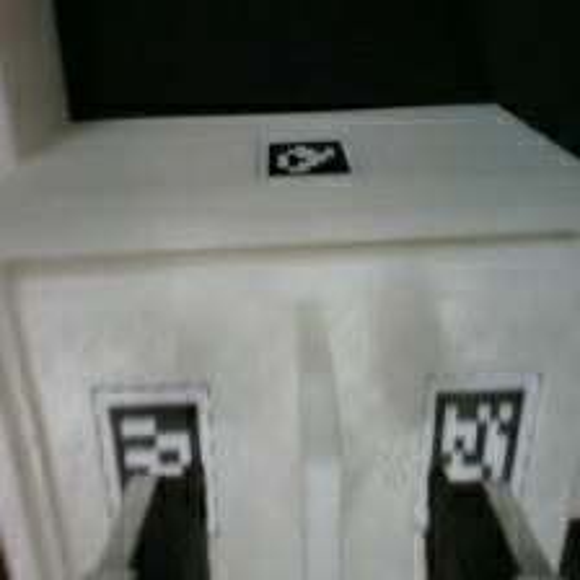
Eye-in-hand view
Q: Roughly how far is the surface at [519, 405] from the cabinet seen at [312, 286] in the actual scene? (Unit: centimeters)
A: about 5.0cm
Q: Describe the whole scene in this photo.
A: A white, box-like piece resembling a small cabinet fills most of the view, with black-and-white coded markers on its top and front. A vertical strip stands out near the middle of the front, and two dark gripper fingers reach in from the bottom. The background behind the top is almost black.
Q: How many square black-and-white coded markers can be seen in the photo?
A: Three markers.
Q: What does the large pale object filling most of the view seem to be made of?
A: It seems to be made of a hard, white-coated material, possibly painted wood or plastic.
